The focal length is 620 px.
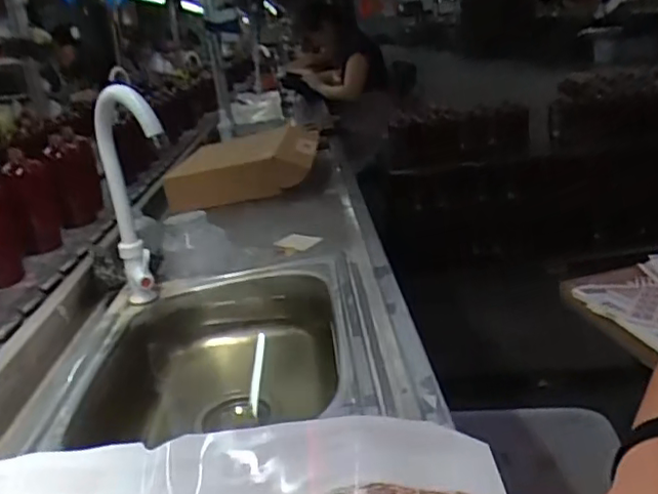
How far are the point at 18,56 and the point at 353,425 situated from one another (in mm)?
1979

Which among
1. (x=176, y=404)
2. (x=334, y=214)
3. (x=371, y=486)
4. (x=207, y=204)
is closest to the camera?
(x=371, y=486)

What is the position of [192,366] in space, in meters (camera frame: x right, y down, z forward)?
(-0.190, 0.166, 0.857)

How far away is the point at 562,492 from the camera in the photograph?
1.222m

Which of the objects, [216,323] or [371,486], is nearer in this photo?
[371,486]

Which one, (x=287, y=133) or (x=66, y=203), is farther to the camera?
(x=287, y=133)

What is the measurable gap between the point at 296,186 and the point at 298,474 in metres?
0.967

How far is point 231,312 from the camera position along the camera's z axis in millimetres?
957

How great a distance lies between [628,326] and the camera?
1.083 meters

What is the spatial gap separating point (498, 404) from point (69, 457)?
1.457 metres

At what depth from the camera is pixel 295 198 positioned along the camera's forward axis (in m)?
1.388

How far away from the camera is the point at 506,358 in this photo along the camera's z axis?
1791mm

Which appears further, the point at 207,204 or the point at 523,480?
the point at 207,204

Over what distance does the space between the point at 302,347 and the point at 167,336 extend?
229 mm

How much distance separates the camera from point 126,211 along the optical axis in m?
0.831

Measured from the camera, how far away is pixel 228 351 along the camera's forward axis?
874mm

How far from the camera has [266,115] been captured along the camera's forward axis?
272.2 centimetres

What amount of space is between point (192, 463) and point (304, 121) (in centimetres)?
189.1

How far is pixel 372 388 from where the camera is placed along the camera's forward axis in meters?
0.601

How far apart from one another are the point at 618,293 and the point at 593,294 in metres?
0.059

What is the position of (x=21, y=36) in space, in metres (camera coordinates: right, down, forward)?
(-0.955, -0.653, 1.913)

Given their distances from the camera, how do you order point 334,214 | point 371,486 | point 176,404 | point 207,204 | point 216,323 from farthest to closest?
point 207,204 > point 334,214 > point 216,323 > point 176,404 > point 371,486

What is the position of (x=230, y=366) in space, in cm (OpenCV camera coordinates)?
(-14.1, 17.0, 87.9)
